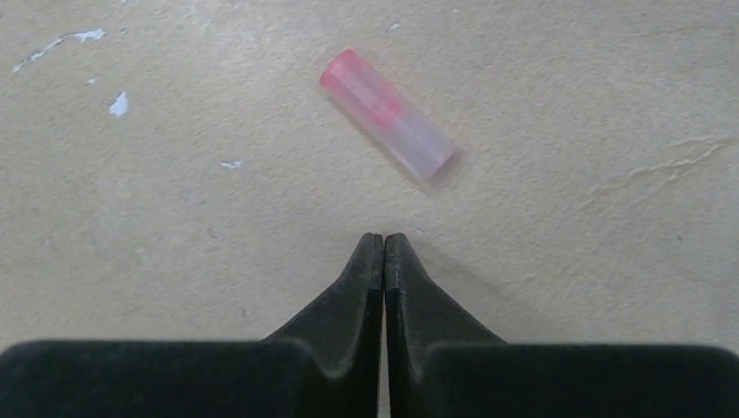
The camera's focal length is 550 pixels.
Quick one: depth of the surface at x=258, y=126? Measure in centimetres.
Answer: ~15.4 cm
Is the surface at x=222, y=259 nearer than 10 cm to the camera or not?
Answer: no
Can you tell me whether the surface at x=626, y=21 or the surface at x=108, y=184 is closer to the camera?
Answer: the surface at x=626, y=21
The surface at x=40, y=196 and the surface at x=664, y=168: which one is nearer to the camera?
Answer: the surface at x=664, y=168
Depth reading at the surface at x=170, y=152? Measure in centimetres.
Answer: ~15.8 cm
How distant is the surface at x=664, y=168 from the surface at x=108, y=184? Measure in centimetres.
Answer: ~15.5 cm
